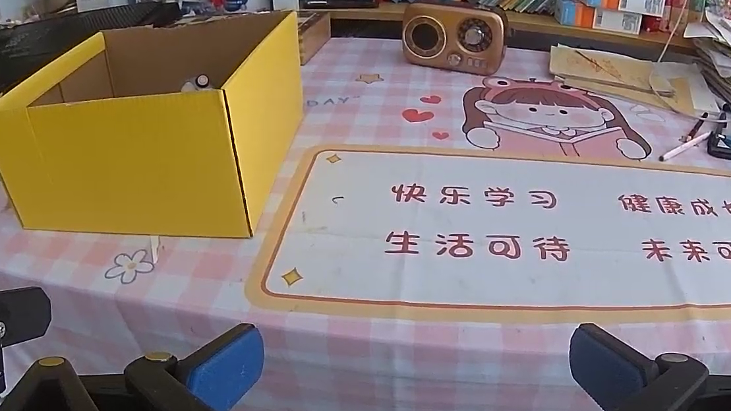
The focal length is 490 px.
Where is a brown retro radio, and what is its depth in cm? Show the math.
Location: (454, 34)
Edges: (401, 30), (506, 46)
Apparent size = sqrt((506 - 401)**2 + (46 - 30)**2) = 106 px
Physical size ~ 14.1 cm
Distance = focal length * physical size / apparent size = 490 * 14.1 / 106 = 65.2 cm
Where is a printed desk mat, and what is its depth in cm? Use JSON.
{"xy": [538, 229], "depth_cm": 37.7}
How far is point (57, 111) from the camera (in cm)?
28.4
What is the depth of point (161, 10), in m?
0.759
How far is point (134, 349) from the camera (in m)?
0.325
